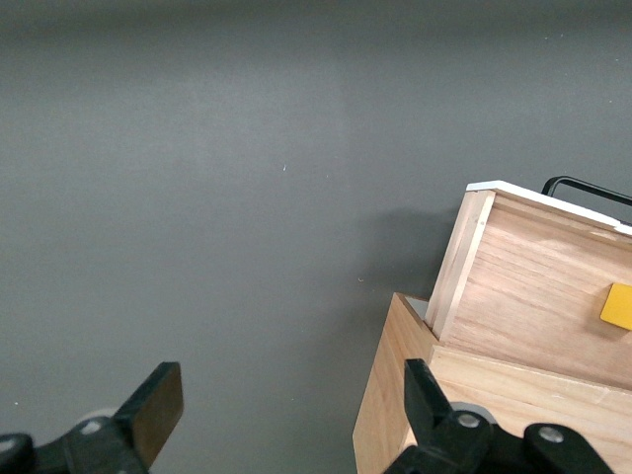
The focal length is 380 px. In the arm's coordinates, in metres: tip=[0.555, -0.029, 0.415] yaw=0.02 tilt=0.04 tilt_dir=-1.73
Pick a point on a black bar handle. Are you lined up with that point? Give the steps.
Black bar handle: at (571, 182)
Going straight down, the gripper lands at: (314, 247)
Gap right in the image ≈ 0.291 m
Gap up in the image ≈ 0.090 m
Image right, in the arm's axes = (cos(yaw), sin(yaw)) = (cos(0.02), sin(0.02)) = (1.000, 0.020)
Image up, in the arm's axes = (-sin(yaw), cos(yaw)) = (-0.020, 1.000)
Move = gap right × image right + gap up × image up = 0.291 × (1.000, 0.020) + 0.090 × (-0.020, 1.000) = (0.289, 0.096) m
New position = tip + move = (0.555, -0.029) + (0.289, 0.096) = (0.844, 0.067) m
Distance to move = √(0.289² + 0.096²) = 0.305 m
Lined up (within 0.02 m)? 0.305 ≥ 0.02, so no
